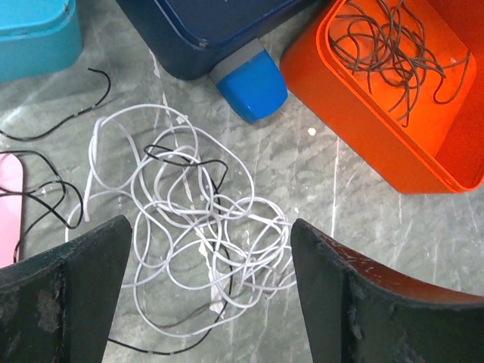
Exercise: find the lateral displacement from the fingertips to the blue eraser at pixel (246, 79). [centimetres] 2.2 cm to the right.
Exercise: find the lateral displacement from the fingertips to the orange tray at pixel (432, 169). [centimetres] 16.8 cm to the right.
Please estimate how far the orange tray lies ahead of the gripper tips along its pointing axis. [centimetres] 8.8 cm.
Approach-axis distance from fingertips to the blue eraser at pixel (246, 79), please. [centimetres] 12.7 cm.
